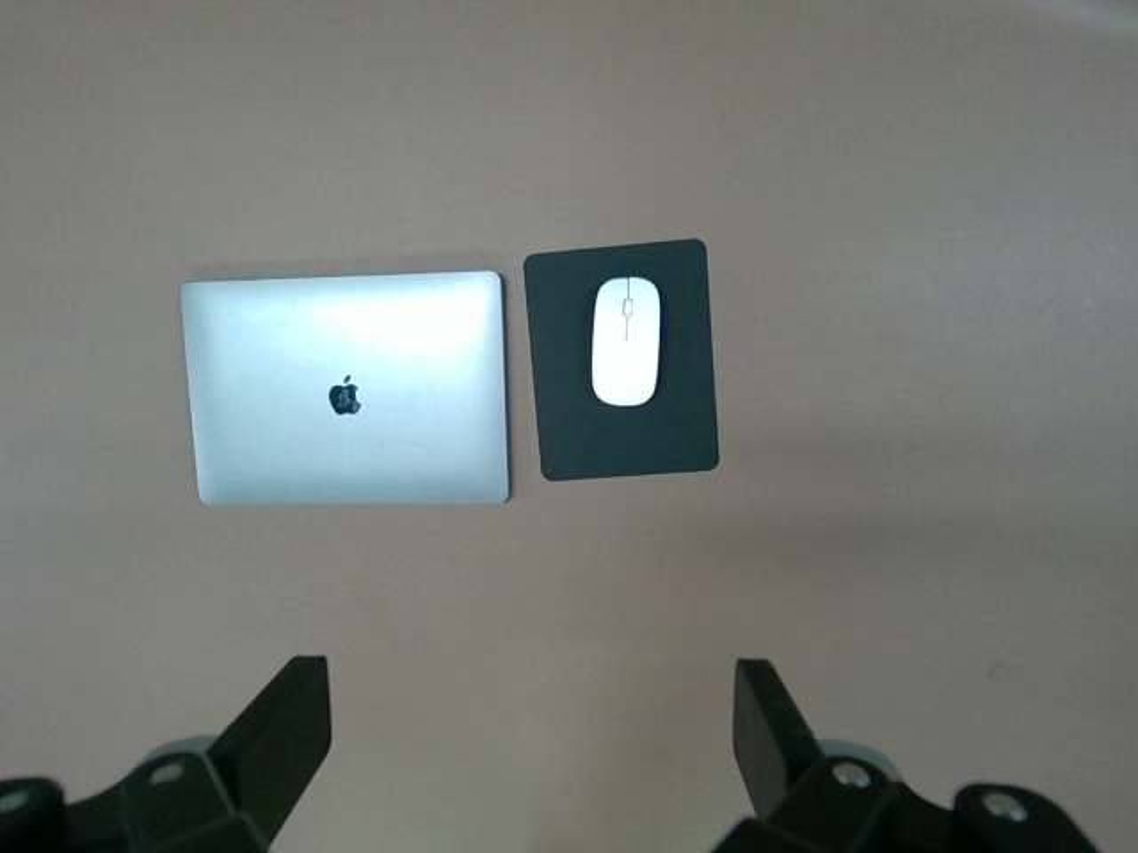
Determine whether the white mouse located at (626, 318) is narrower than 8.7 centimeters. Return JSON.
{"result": true}

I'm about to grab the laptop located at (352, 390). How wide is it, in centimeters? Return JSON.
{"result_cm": 21.1}

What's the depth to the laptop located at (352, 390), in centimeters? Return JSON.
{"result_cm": 64.1}

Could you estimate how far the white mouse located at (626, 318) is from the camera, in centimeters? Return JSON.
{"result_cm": 60.8}

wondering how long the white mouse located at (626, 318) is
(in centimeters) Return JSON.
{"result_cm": 11.3}

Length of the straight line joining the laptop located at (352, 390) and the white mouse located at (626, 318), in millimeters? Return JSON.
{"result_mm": 261}

